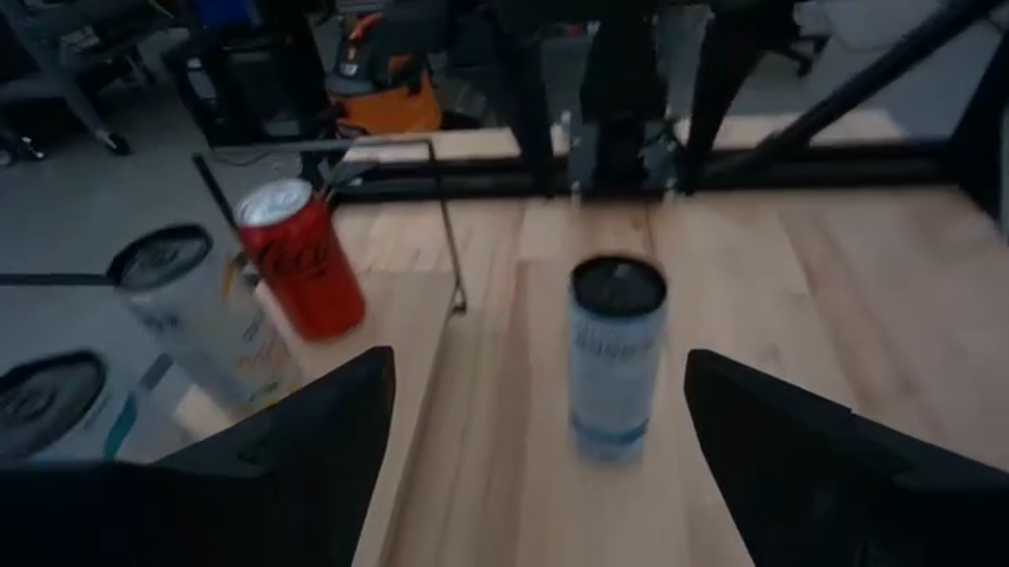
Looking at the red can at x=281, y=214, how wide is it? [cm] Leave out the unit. 5.9
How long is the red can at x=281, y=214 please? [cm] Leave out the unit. 12.9
